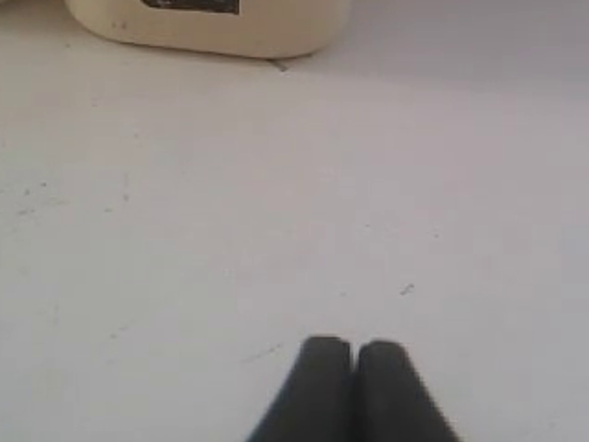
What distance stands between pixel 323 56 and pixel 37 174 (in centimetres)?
16.7

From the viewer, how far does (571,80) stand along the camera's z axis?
18.60 inches

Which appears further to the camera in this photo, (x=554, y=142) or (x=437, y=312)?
(x=554, y=142)

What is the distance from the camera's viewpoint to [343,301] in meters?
0.343

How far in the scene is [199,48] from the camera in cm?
47.7

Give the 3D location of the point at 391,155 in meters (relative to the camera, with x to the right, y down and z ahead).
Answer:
(0.045, -0.030, 0.416)

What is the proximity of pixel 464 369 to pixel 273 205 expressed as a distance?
11.3 cm

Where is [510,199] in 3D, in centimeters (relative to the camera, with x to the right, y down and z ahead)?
(9.5, -0.9, 39.2)

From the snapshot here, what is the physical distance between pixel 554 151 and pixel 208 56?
0.189 m

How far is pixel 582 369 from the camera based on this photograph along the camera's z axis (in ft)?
1.048

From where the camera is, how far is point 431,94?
1.503 ft

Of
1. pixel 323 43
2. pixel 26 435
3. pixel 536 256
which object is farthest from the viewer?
pixel 323 43

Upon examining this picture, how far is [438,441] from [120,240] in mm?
296

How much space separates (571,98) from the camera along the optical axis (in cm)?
45.9

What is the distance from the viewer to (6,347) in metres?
0.326

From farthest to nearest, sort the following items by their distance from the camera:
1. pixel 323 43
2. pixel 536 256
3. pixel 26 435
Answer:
pixel 323 43
pixel 536 256
pixel 26 435

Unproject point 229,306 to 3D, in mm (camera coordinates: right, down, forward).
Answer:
(-24, 31, 341)

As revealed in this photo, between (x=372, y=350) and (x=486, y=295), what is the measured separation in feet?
0.827

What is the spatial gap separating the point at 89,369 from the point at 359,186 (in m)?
0.142

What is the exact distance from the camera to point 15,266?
1.174 ft

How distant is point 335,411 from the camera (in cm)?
9.4

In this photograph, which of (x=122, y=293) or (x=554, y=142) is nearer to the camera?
(x=122, y=293)
